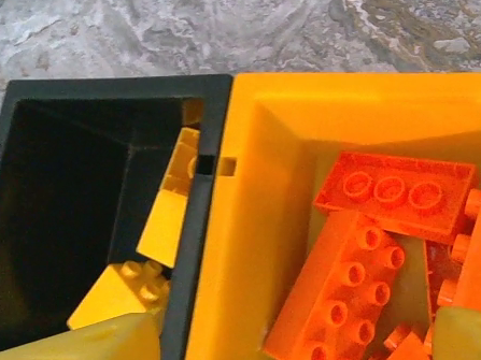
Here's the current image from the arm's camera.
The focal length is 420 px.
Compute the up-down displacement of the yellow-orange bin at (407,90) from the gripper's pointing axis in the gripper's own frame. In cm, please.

up by 3.9 cm

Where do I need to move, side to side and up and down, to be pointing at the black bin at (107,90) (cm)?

left by 7.7 cm / up by 2.8 cm

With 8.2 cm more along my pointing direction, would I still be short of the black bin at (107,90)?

yes

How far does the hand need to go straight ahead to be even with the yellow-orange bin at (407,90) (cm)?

5.9 cm

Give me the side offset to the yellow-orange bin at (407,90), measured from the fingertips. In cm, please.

right by 3.5 cm

